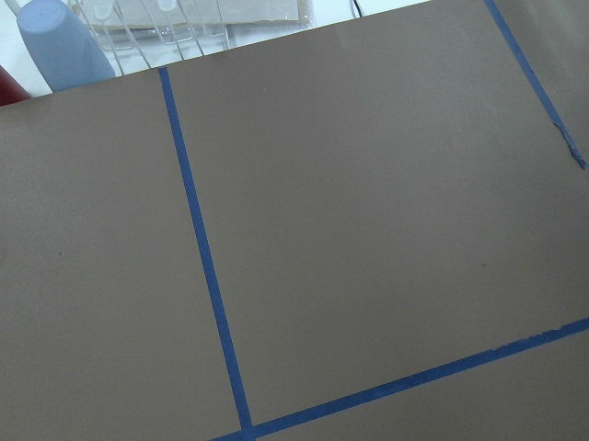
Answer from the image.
How far away from the viewer does the point at 440,365 sit? No need to be exact. -> 390 mm
What depth would a depth sensor at the camera report for the point at 18,99? No need to be exact. -> 549 mm
How far away from the viewer does the point at 280,225 sit? No need to be exact. -> 433 mm
camera to the point at 203,343 distance pls
No need to be exact. -> 398 mm
What's the depth of the point at 126,344 in this frame? No need to be exact. -> 398 mm
At what distance from the camera does the point at 296,153 appear? No need to be exact. -> 458 mm
